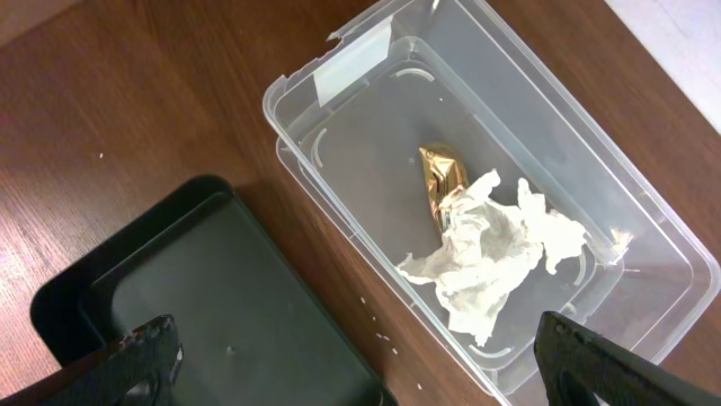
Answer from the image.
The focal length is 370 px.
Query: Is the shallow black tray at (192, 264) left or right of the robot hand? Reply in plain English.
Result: From the hand's current position, the shallow black tray at (192, 264) is to the left.
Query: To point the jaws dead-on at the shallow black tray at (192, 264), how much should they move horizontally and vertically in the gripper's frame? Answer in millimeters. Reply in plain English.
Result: Aligning the claw with the shallow black tray at (192, 264) in the gripper's own frame takes 156 mm to the left and 125 mm down.
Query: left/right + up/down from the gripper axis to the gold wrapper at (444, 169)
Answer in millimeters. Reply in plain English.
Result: In gripper coordinates, pointing the fingers straight at the gold wrapper at (444, 169) calls for a shift of 75 mm to the right and 46 mm down.
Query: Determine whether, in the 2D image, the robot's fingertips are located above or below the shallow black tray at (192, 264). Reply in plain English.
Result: In the 2D image, the robot's fingertips are below the shallow black tray at (192, 264).
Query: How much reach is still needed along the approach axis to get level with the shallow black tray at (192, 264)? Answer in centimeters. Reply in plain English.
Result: Along the gripper's pointing direction, the shallow black tray at (192, 264) lies ahead of the fingertips by 20.6 cm.
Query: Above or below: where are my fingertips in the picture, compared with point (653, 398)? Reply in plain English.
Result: The fingertips appear above point (653, 398) in the picture.
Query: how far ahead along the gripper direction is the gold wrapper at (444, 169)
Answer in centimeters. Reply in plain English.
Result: Along where the gripper points, the separation between its tips and the gold wrapper at (444, 169) is 24.2 cm.
